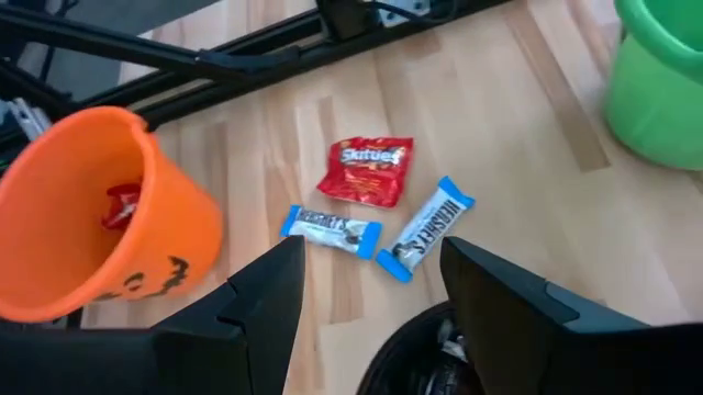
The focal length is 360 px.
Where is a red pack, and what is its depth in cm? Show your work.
Location: (367, 160)
Edges: (358, 201), (371, 138)
Span in the image = √((371 − 358)² + (201 − 138)²) = 64 px
Actual span ≈ 6.5 cm
Distance from the camera = focal length × actual span ÷ span in the image = 360 × 6.5 ÷ 64 = 36.6 cm
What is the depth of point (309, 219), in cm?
33.7
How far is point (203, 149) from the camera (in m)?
0.424
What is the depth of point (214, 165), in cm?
41.0
